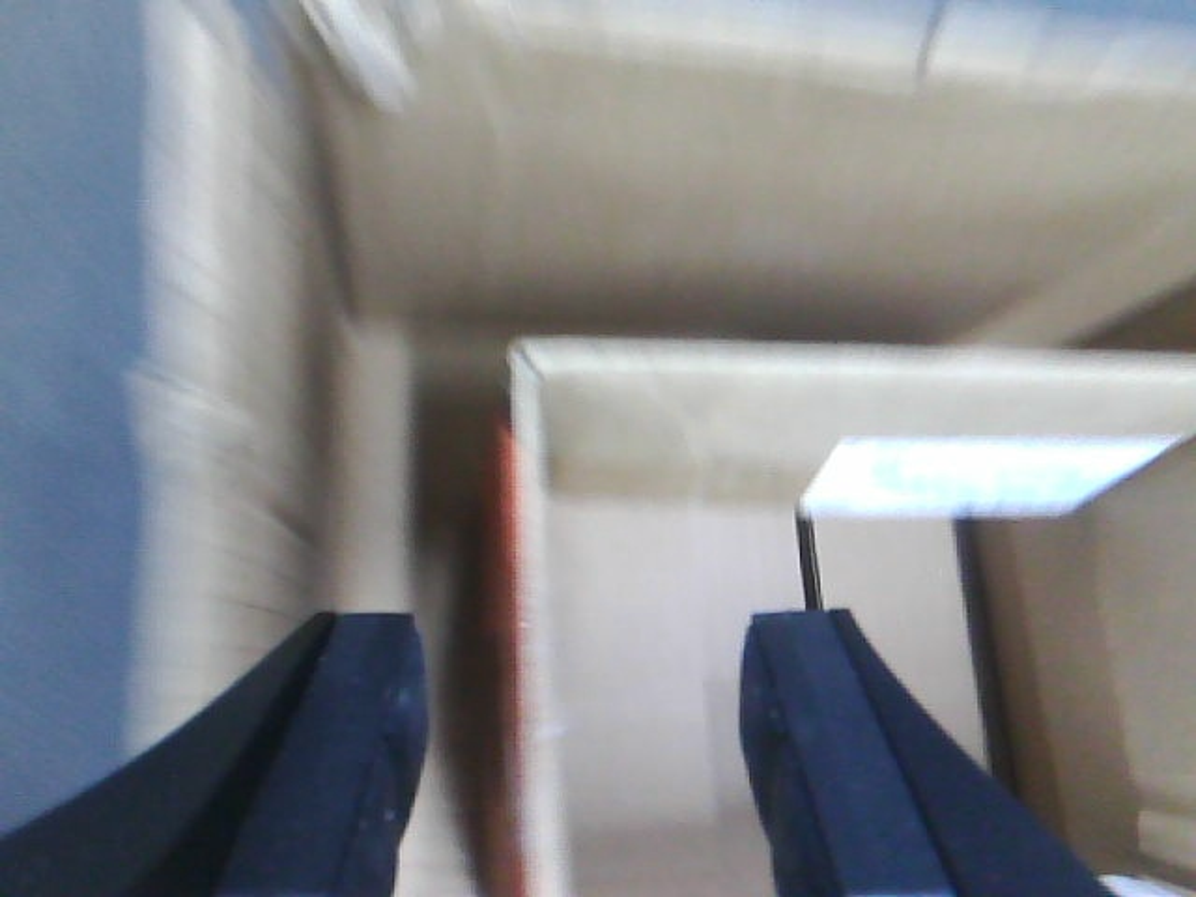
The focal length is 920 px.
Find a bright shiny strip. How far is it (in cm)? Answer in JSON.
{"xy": [974, 477], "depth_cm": 28.7}
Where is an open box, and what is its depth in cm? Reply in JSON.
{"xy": [533, 561], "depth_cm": 17.9}
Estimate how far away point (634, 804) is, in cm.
30.3
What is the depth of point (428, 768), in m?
0.28
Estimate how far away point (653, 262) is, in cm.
28.1
